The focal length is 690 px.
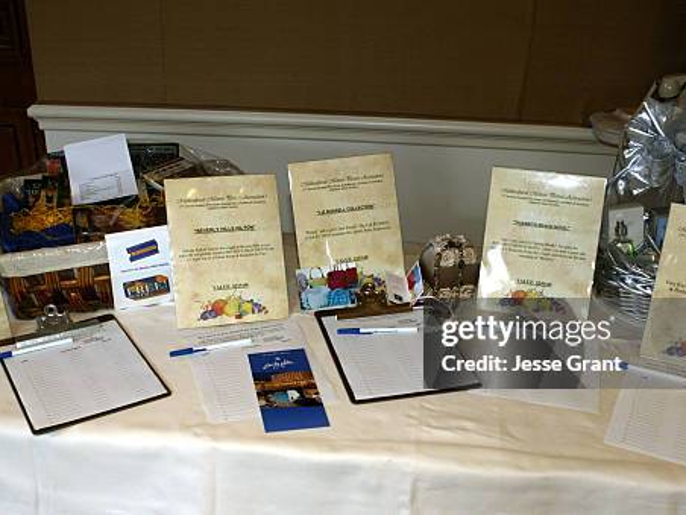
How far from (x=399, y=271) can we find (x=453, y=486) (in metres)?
0.39

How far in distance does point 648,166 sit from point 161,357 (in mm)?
799

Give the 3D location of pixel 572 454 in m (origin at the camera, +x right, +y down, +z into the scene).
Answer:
(0.29, 0.25, 0.87)

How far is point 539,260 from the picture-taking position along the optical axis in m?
1.05

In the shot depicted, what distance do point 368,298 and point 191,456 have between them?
404mm

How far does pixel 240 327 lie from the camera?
1.09 m

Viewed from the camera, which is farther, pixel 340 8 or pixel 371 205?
pixel 340 8

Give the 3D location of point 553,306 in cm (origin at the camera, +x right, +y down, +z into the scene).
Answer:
(32, 7, 106)

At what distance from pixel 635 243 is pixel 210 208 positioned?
26.7 inches

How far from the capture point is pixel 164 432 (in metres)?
0.88

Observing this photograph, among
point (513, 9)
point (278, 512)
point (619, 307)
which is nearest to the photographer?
point (278, 512)

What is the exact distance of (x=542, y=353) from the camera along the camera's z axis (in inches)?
40.5

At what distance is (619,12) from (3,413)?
1699 millimetres

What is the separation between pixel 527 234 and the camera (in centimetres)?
105

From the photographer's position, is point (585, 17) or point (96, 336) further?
point (585, 17)

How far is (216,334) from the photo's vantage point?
3.50 ft

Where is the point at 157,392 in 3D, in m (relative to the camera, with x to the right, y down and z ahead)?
(-0.25, 0.18, 0.94)

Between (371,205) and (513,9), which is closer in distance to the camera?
(371,205)

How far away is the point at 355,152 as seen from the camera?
6.61 feet

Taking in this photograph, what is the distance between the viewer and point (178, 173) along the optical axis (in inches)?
47.4

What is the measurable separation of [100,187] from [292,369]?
1.54 ft

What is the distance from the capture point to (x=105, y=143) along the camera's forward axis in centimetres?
118

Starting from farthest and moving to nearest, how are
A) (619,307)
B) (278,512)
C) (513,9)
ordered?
(513,9), (619,307), (278,512)
